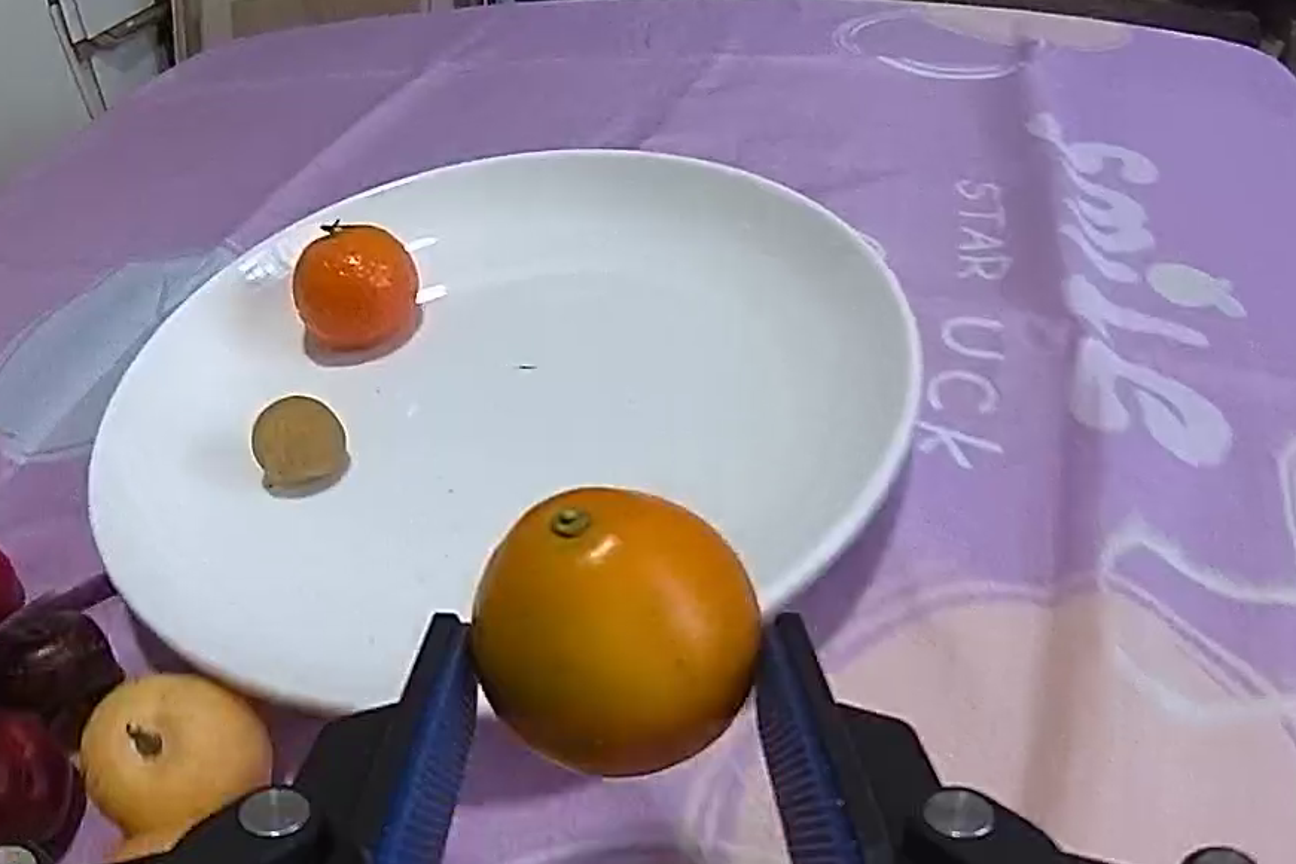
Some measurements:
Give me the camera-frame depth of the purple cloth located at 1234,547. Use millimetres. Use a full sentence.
The purple cloth located at 1234,547 has a depth from the camera of 218 millimetres.
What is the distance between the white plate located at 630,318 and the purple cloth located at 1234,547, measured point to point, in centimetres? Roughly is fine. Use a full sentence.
A string stretched from the white plate located at 630,318 to the purple cloth located at 1234,547 would measure 21 centimetres.
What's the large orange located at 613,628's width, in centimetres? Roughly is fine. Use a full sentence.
For the large orange located at 613,628, the width is 4 centimetres.
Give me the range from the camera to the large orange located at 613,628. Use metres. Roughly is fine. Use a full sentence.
Relative to the camera, the large orange located at 613,628 sits at a depth of 0.11 metres.
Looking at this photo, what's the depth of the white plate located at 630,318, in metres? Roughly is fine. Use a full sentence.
The white plate located at 630,318 appears at a camera distance of 0.32 metres.
